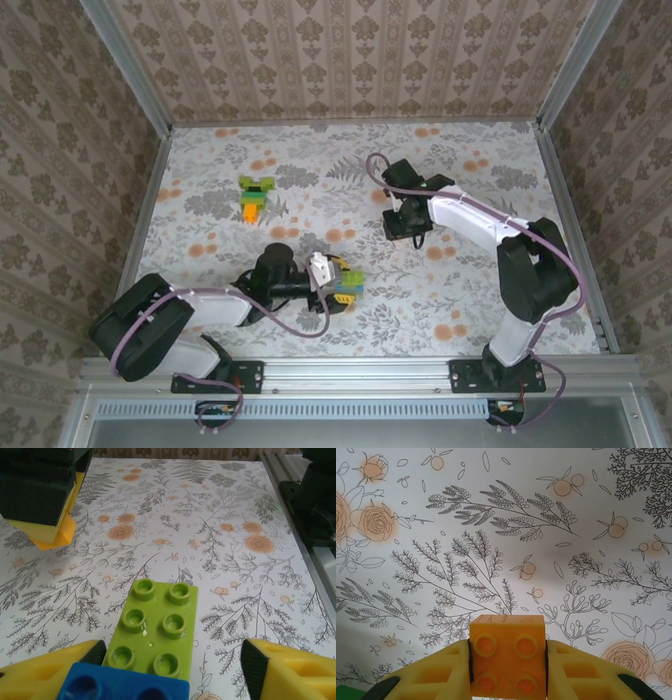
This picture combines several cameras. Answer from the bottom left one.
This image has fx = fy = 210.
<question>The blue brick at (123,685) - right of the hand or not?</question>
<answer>No.</answer>
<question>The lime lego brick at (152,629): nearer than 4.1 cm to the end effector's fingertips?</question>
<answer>Yes.</answer>
